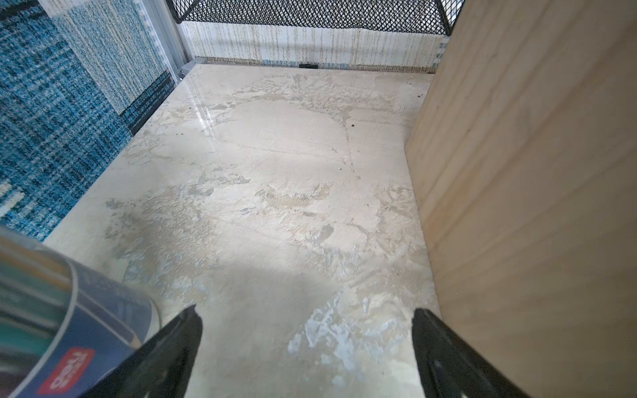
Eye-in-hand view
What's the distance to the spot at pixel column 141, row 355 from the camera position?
6.4 cm.
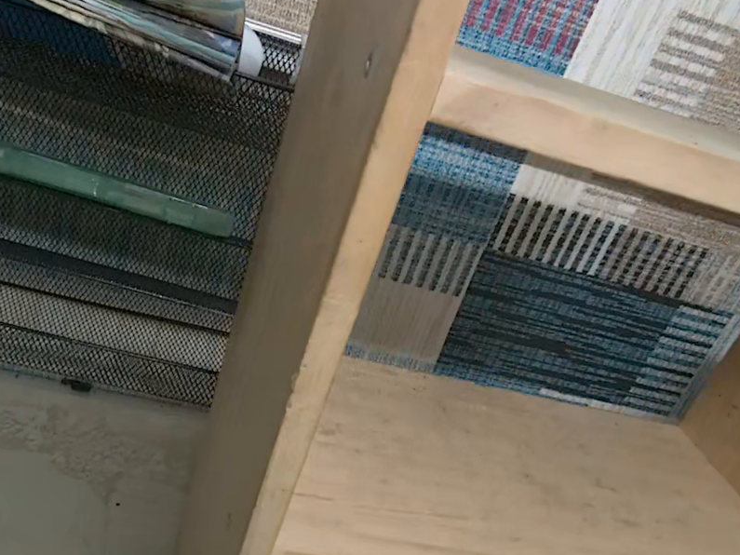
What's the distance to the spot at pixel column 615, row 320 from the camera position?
76.9 cm.
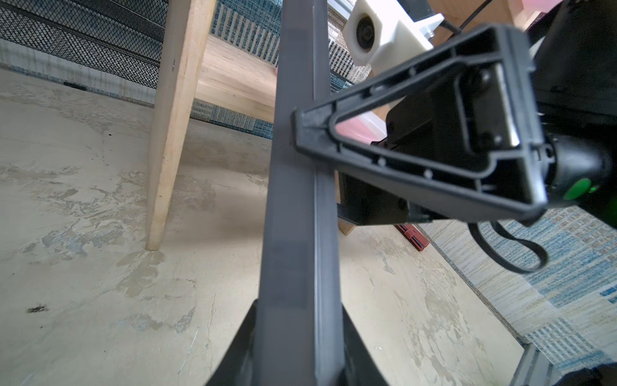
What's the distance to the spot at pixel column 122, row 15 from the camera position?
41.1 cm.
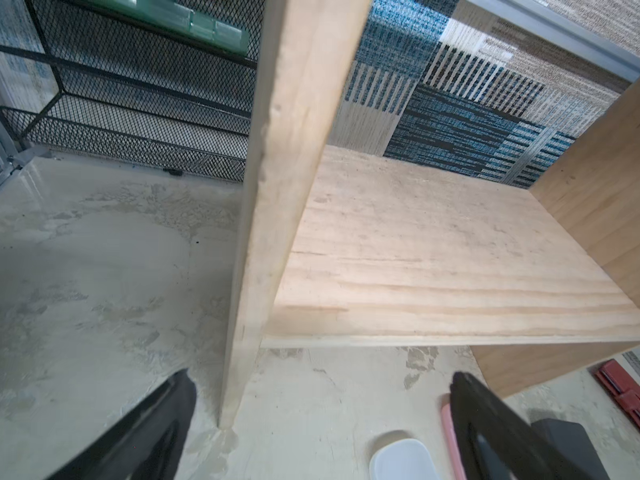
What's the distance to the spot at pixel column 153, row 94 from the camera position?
42.1 cm.
